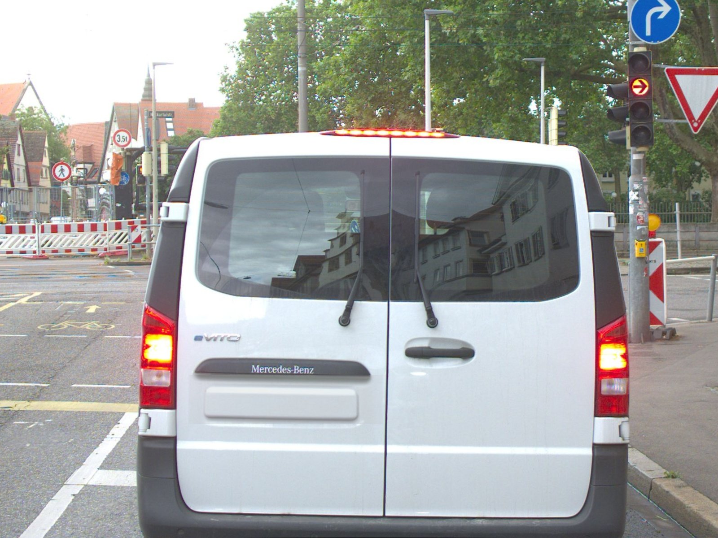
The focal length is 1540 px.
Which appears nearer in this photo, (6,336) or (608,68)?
(6,336)

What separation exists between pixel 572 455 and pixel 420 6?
42.2 meters

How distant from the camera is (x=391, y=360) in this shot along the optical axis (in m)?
5.47

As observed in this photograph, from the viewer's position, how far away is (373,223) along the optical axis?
544cm

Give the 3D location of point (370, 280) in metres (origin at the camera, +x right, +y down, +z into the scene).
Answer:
(0.04, 0.04, 5.41)

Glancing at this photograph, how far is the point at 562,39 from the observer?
1646 inches

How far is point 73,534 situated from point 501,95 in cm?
4344

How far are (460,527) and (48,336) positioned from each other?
13.2m

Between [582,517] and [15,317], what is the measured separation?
16.2 meters

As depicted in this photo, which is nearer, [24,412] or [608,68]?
[24,412]

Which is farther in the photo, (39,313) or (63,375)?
(39,313)

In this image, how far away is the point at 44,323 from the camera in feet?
64.8

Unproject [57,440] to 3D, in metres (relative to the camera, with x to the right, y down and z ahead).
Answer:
(-2.07, 1.17, 10.59)

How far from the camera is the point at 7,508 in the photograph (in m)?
8.25

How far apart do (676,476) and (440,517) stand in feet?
12.3

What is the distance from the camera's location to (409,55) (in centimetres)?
4870

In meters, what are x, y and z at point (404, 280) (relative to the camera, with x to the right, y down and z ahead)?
(0.16, 0.04, 5.42)

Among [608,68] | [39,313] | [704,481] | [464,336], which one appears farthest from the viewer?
[608,68]

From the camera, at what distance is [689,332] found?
18954mm

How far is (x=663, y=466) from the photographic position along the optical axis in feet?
30.2

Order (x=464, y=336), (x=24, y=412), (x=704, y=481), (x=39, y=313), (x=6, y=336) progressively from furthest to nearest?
1. (x=39, y=313)
2. (x=6, y=336)
3. (x=24, y=412)
4. (x=704, y=481)
5. (x=464, y=336)

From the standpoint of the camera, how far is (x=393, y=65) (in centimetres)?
4835

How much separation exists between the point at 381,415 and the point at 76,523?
292 centimetres
